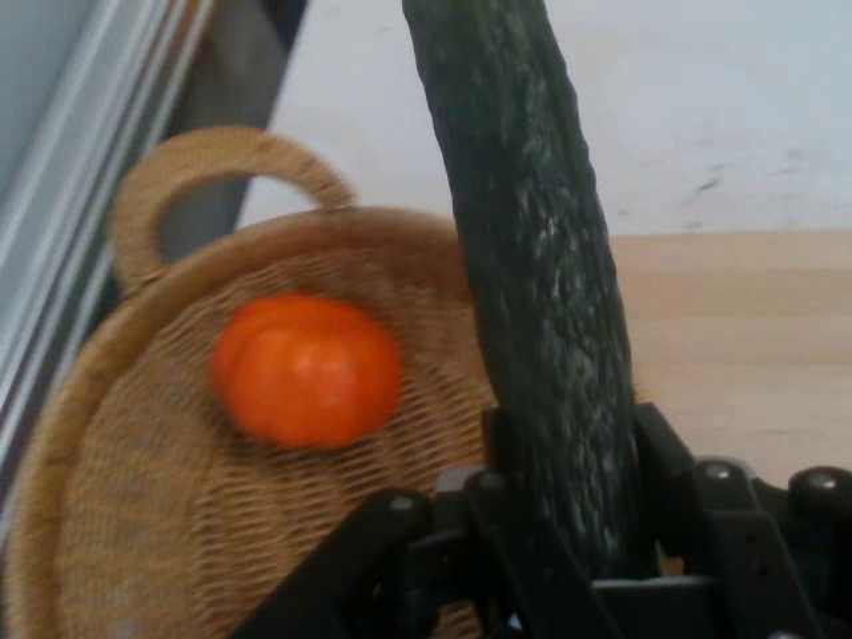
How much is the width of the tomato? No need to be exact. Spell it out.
eight centimetres

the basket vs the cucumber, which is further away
the basket

